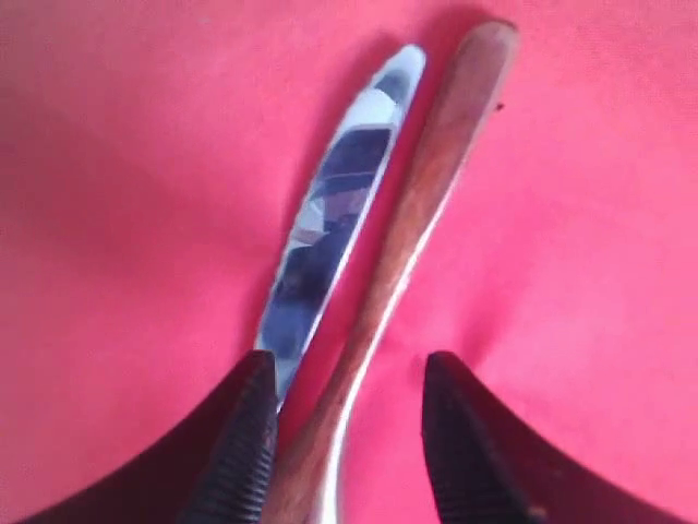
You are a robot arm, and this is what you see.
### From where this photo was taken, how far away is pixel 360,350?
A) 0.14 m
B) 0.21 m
A

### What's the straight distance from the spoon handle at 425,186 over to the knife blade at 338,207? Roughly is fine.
0.02 m

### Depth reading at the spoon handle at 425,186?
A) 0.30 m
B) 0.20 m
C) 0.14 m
C

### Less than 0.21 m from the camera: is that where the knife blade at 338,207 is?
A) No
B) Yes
B

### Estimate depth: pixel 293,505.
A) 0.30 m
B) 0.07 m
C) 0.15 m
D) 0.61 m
C

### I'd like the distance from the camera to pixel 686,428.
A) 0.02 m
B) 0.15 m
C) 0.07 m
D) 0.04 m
B

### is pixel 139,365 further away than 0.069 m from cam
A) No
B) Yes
B

